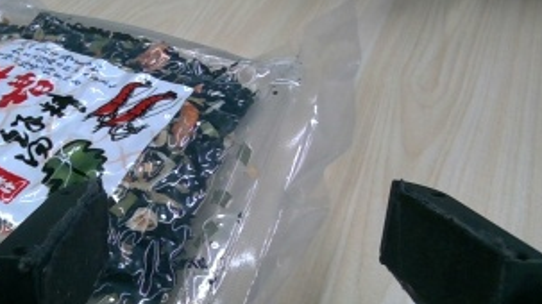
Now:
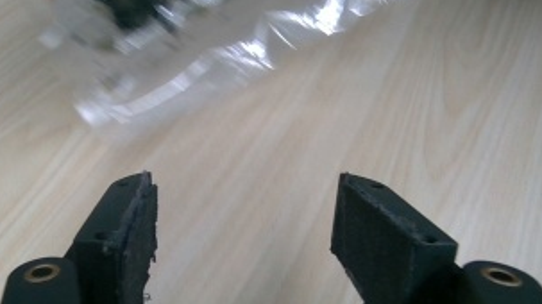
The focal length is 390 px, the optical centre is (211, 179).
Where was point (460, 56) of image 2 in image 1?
[415, 96]
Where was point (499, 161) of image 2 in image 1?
hidden
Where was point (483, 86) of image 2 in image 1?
[439, 128]
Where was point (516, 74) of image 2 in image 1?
[470, 115]
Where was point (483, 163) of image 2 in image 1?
hidden
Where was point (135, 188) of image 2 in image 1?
on the gripper
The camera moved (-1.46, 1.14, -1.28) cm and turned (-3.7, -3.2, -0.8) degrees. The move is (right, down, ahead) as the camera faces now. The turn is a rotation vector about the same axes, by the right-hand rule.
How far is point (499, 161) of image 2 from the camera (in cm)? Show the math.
Match in image 1: hidden, so can't triangulate
Depth ≈ 17.4 cm
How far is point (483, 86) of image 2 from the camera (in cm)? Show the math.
Match in image 1: (439, 128)
Lens distortion: small
Without the rotation = (439, 128) rotated by (3.7, 3.2, 0.8) degrees = (473, 103)
Parallax in y = 103 − 86 = 17 px
Pixels from centre = 103 − 179 = -76 px
Depth = (focal length × move down − pixels from centre × move ahead) / parallax = (390 × 1.14 − (-76) × (-1.28)) / 17 = (444.6 − 97.28) / 17 = 347.32 / 17 = 20.4 cm
